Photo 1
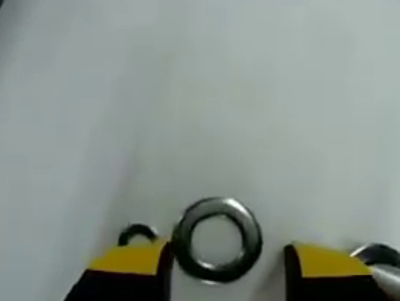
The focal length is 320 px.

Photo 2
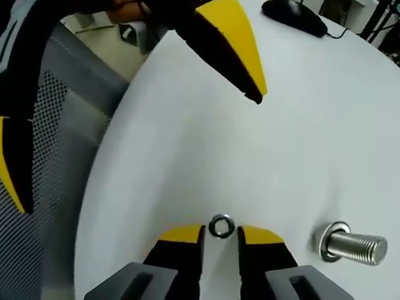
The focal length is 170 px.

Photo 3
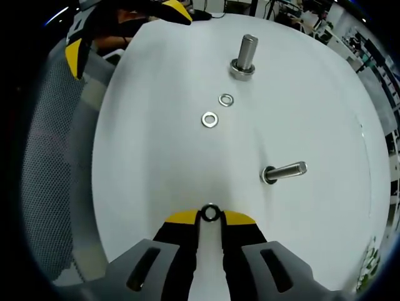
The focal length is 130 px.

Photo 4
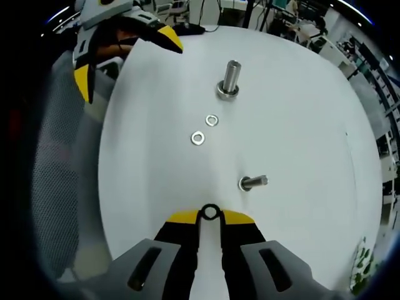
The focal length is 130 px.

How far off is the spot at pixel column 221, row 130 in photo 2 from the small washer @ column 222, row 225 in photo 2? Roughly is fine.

79 mm

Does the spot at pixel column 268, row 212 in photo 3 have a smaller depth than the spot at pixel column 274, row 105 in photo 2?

yes

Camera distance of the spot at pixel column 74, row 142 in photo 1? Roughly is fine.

143 mm

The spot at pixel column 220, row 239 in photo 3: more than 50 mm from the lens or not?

yes

